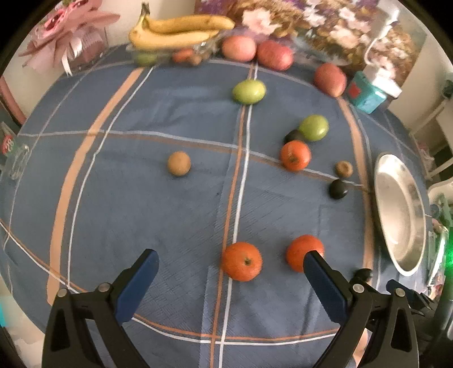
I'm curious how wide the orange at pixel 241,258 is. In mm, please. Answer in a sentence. The orange at pixel 241,258 measures 37 mm across.
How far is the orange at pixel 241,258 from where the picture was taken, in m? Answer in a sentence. The distance between the lens and the orange at pixel 241,258 is 0.144 m.
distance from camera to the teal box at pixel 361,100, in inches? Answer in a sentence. The teal box at pixel 361,100 lies at roughly 10.9 in from the camera.
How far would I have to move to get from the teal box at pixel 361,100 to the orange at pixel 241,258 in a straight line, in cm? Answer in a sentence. Taking depth into account, the teal box at pixel 361,100 and the orange at pixel 241,258 are 44.0 cm apart.
